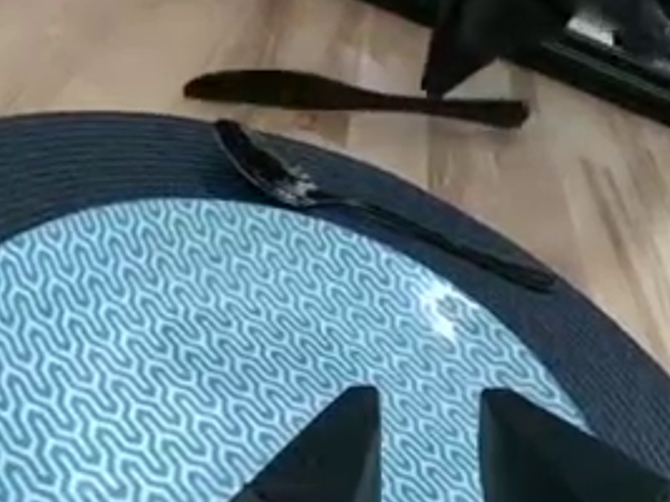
Between the spot at (149, 400) and the spot at (465, 16), what's closest to the camera?
The spot at (149, 400) is nearer.
Along the viewing direction, how far away is the spot at (651, 435)? [mm]
Looks like 320 mm.
Tell me the distance between the camera and the spot at (608, 287). [mm]
Close to 413 mm.
If I'm looking through this camera, how far away is the spot at (475, 317)? [mm]
About 303 mm from the camera.
Which of these is closer to the viewer: the spot at (164, 6) or the spot at (176, 495)?
The spot at (176, 495), I think.
